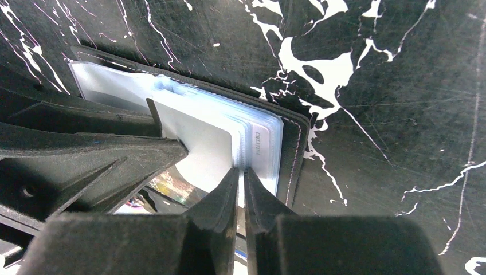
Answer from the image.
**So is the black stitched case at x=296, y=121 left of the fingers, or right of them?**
right

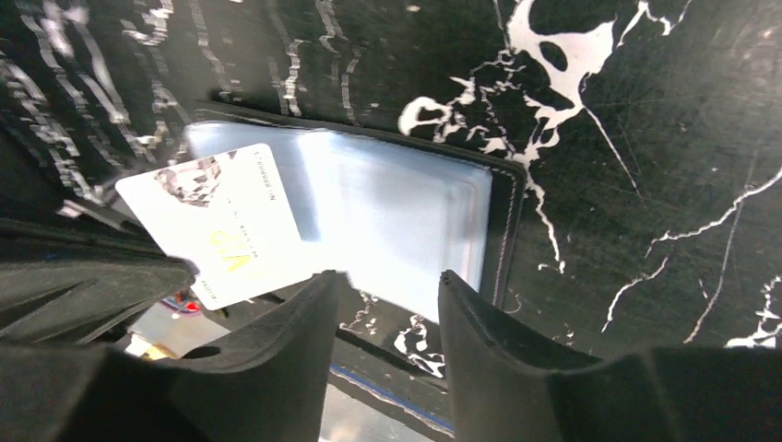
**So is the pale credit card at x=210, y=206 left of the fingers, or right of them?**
left

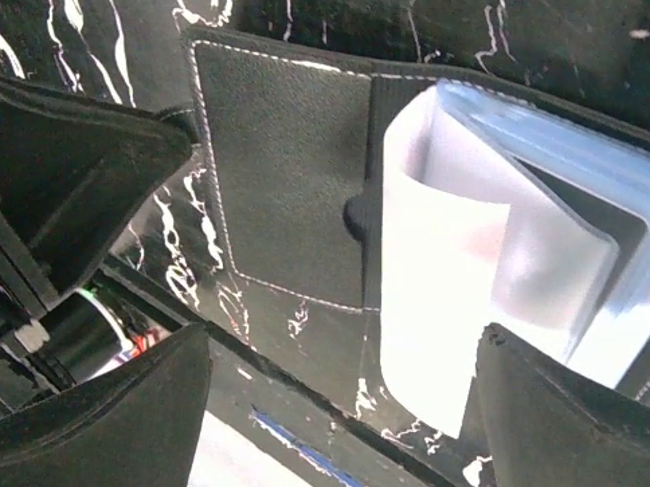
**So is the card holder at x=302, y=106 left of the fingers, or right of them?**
left

